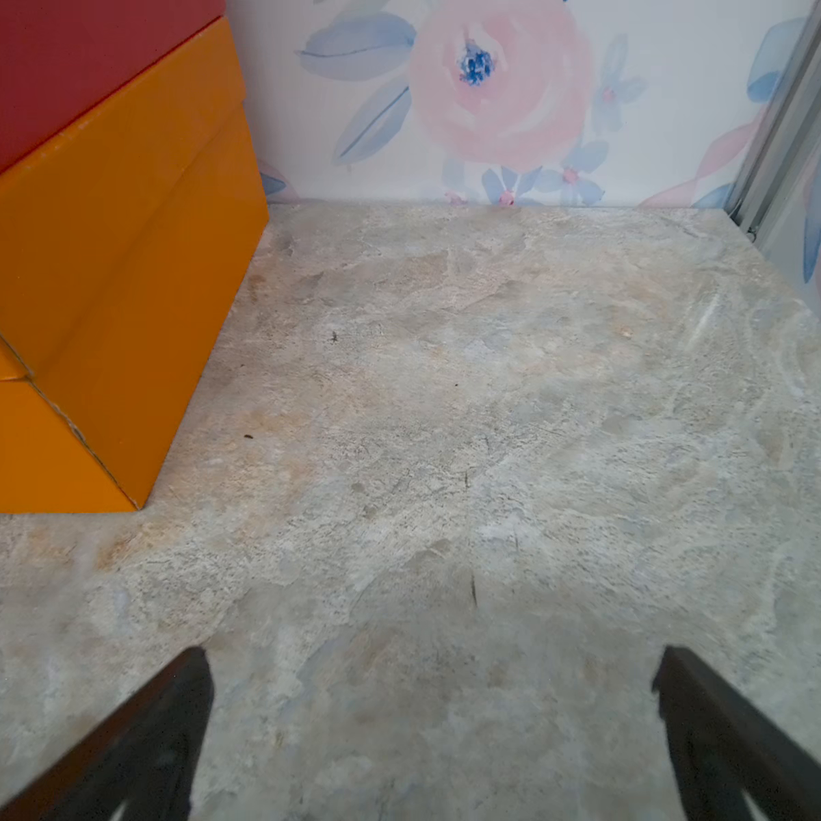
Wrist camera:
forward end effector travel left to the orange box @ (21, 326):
0.069 m.
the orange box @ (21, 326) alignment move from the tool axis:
Left: 0.127 m; up: 0.048 m.
